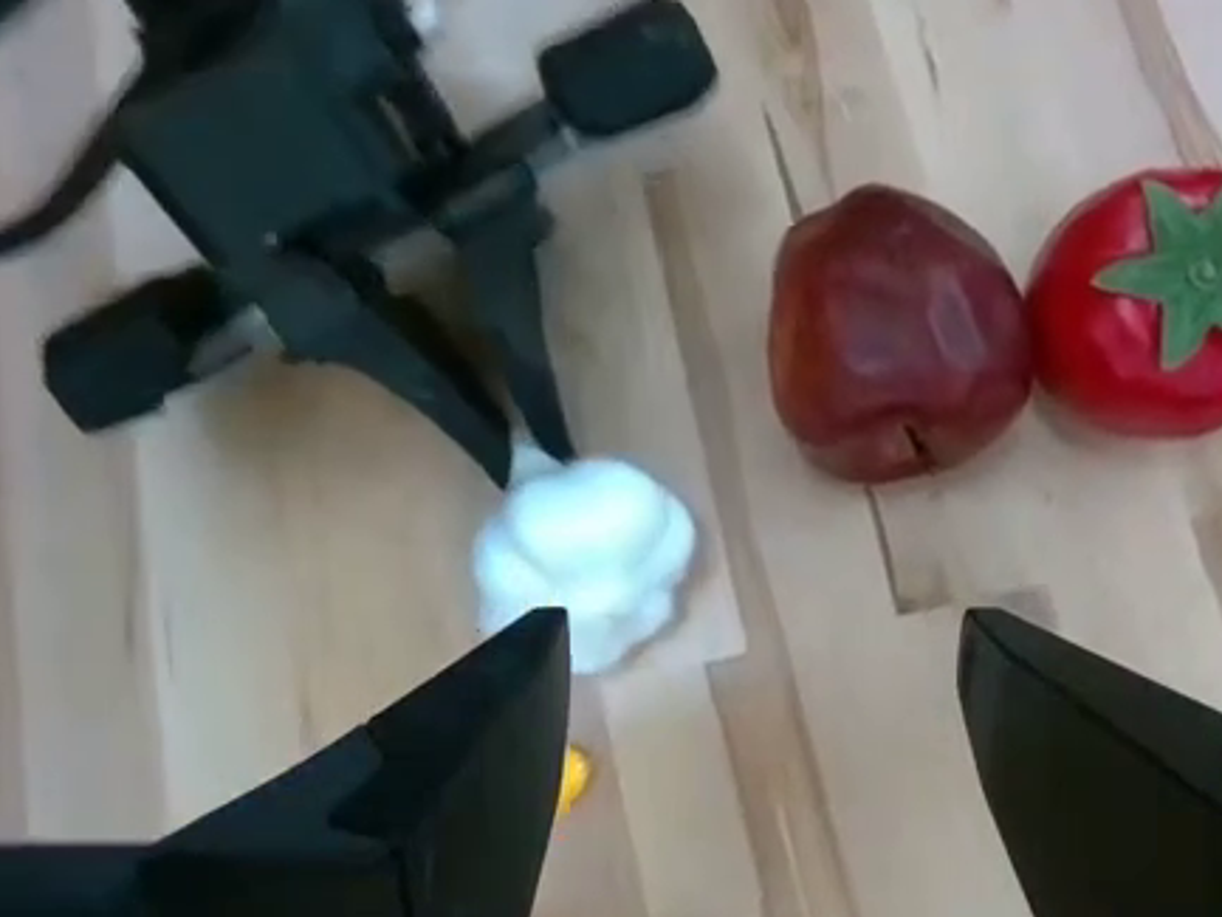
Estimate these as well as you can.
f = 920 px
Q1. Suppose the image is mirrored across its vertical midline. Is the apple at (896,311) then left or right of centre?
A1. left

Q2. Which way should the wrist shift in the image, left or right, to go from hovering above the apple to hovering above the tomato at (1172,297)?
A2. right

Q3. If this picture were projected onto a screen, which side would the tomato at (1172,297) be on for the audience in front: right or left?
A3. right

